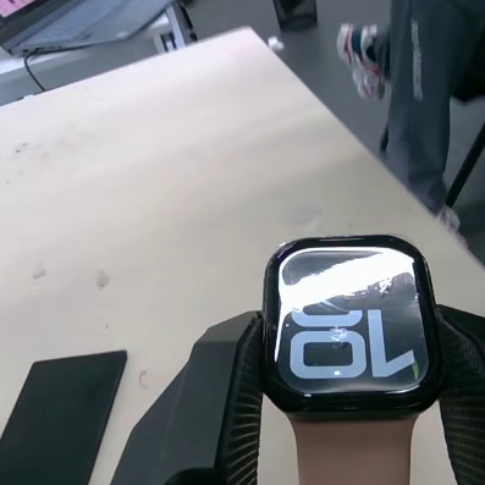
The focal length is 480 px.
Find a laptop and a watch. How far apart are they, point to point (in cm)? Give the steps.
Laptop: at (29, 17), depth: about 86.1 cm
Watch: at (352, 374), depth: about 8.3 cm
Difference across the image: about 70.5 cm
Depth difference = 86.1 - 8.3 = 77.8 cm
Total distance = sqrt(difference across the image^2 + depth difference^2) = sqrt(70.5^2 + 77.8^2) = 105.0 cm
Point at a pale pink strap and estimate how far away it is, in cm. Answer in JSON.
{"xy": [354, 463], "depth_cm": 9.0}
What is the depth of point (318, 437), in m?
0.088
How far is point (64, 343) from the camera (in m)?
0.272
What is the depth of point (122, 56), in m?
0.851
